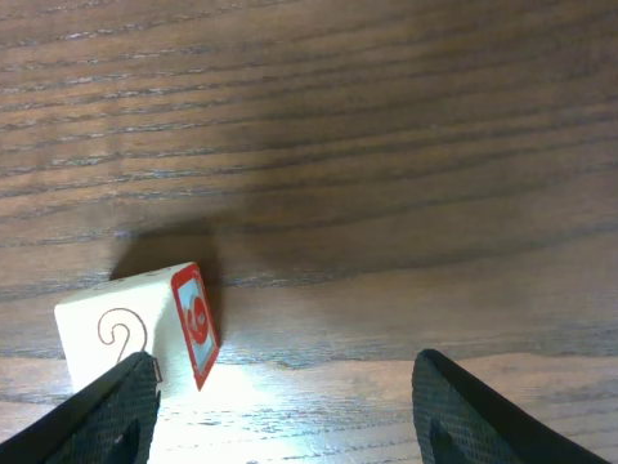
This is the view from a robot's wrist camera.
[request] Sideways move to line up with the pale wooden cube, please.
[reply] Left by 3.3 centimetres.
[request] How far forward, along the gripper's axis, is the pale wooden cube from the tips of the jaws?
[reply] About 1.2 centimetres.
